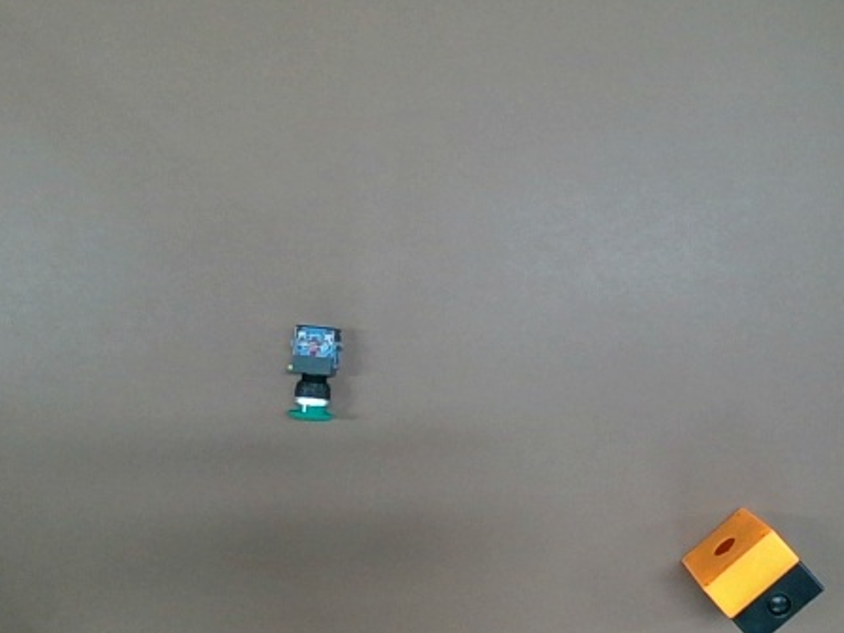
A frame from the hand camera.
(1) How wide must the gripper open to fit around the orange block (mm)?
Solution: 69
